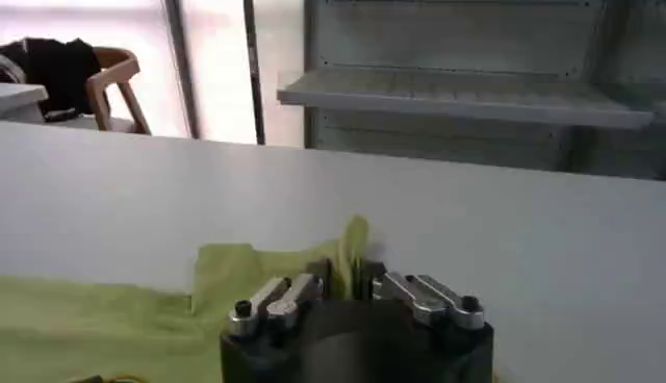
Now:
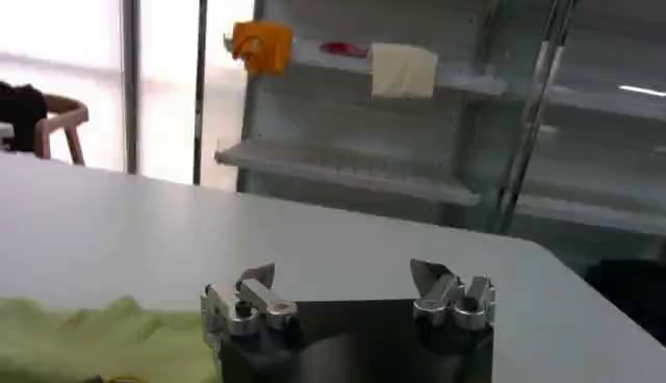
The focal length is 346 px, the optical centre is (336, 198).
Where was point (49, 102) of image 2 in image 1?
[99, 56]
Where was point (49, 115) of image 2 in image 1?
[101, 70]
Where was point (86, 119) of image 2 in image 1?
[138, 70]
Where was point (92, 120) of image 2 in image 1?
[143, 70]
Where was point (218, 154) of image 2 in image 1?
[279, 93]
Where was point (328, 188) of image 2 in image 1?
[413, 121]
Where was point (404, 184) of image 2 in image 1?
[529, 108]
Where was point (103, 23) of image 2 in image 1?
out of view
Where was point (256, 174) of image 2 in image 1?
[325, 111]
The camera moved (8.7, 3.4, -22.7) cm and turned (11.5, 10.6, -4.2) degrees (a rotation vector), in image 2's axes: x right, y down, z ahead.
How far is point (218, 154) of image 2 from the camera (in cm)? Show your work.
Same point in image 1: (279, 93)
Lens distortion: small
Without the rotation = (279, 93) rotated by (-11.5, -10.6, 4.2) degrees = (220, 156)
Parallax in x = 220 - 218 = 2 px, too small to triangulate
Depth: about 117.9 cm
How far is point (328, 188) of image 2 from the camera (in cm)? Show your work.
Same point in image 1: (413, 121)
Lens distortion: small
Without the rotation = (413, 121) rotated by (-11.5, -10.6, 4.2) degrees = (349, 196)
Parallax in x = 349 - 328 = 21 px
Pixels from centre = 349 - 336 = 13 px
Depth = (focal length * move right - pixels from centre * move ahead) / parallax = (346 * 8.7 - 13 * (-22.7)) / 21 = (3010.2 - (-295.1)) / 21 = 3305.3 / 21 = 157.4 cm
